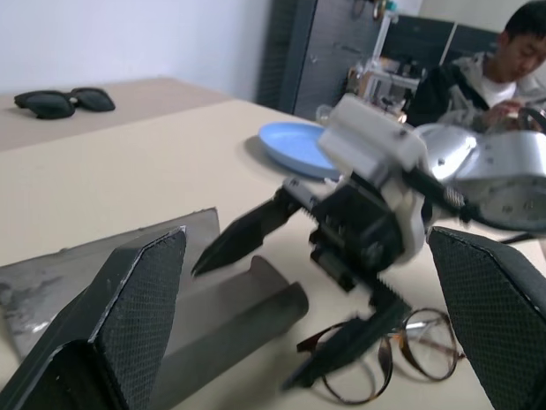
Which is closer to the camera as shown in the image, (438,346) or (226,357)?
(226,357)

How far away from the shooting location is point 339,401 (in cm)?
20.0

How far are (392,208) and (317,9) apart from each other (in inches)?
41.41

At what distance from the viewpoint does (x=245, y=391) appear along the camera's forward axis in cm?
19.5

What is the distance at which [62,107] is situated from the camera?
1.660 feet

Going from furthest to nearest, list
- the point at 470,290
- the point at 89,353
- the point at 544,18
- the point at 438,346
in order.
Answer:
the point at 544,18 > the point at 438,346 > the point at 470,290 > the point at 89,353

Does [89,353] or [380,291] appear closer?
[89,353]

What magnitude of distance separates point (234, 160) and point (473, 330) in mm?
434

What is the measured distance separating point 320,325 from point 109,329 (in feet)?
0.681

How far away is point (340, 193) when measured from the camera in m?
0.210

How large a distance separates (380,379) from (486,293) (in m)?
0.173

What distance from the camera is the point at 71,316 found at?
0.199 feet

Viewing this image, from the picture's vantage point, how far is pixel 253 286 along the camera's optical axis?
0.238 m

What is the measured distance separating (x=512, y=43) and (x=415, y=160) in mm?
1230

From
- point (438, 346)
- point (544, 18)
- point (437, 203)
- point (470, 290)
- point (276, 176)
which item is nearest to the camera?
point (470, 290)

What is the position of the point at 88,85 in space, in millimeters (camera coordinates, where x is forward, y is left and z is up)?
(669, 357, 232)

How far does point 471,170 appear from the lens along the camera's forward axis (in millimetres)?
240

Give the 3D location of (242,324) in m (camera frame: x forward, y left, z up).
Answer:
(0.211, 0.019, -0.073)

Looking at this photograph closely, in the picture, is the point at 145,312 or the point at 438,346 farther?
the point at 438,346

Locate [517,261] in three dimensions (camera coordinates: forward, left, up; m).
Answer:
(0.072, -0.051, -0.012)

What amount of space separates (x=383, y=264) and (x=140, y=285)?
0.169m

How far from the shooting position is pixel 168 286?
0.087 m

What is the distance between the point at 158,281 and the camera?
0.268 feet
